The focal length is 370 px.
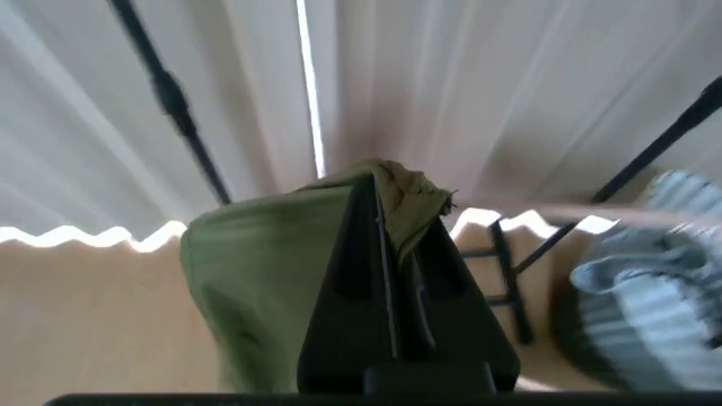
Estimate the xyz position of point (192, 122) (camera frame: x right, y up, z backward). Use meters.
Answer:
(-0.212, 0.103, -0.476)

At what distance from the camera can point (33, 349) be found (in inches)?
42.26

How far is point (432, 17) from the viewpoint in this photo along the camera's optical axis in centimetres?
53.7

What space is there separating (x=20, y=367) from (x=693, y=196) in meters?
1.828

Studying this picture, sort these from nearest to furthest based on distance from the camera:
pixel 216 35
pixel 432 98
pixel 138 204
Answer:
pixel 216 35
pixel 432 98
pixel 138 204

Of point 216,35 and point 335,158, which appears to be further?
point 335,158

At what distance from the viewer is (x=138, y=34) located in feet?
1.211

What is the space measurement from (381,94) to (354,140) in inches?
5.52

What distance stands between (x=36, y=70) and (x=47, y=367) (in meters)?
0.873

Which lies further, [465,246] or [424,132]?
[465,246]

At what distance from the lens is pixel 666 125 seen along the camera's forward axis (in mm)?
809

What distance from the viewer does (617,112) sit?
78.0 cm

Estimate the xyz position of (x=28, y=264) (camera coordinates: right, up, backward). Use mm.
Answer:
(-1082, -209, -1211)

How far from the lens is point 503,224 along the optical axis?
48.57 inches

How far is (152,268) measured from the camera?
1.205 m

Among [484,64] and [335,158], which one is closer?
[484,64]

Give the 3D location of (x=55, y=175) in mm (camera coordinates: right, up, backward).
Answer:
(-745, 66, -909)

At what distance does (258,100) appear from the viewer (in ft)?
2.408

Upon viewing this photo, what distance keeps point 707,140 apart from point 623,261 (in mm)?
425

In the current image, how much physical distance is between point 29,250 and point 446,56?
1457 millimetres

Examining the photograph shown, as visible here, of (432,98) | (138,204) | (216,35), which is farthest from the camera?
(138,204)

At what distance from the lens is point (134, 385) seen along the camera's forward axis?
1024 mm

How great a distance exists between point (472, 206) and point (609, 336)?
472mm
